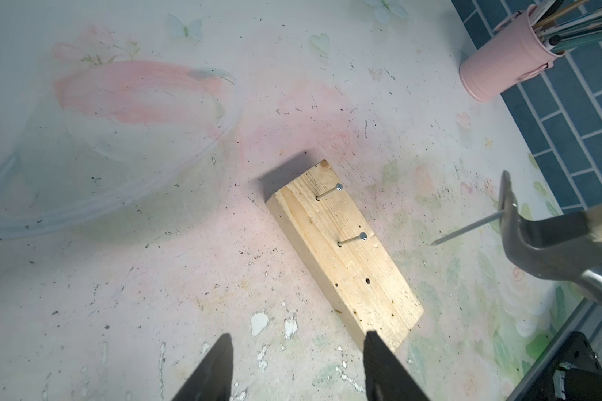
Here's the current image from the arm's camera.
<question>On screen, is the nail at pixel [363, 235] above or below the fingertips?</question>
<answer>In the picture, the nail at pixel [363, 235] is above the fingertips.</answer>
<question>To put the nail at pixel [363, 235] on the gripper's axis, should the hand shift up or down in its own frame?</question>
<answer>It's down.</answer>
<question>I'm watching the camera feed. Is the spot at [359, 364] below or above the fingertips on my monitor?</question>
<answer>The spot at [359, 364] appears below the fingertips in the shot.</answer>
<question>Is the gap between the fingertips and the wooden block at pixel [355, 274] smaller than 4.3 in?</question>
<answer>nope</answer>
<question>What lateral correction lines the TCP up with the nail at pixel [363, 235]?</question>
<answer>6.9 cm right.</answer>
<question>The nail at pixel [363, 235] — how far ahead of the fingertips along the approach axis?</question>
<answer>Looks like 15.3 cm.</answer>
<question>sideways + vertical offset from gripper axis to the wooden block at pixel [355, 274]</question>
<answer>Shift 6.2 cm right and 10.0 cm down.</answer>
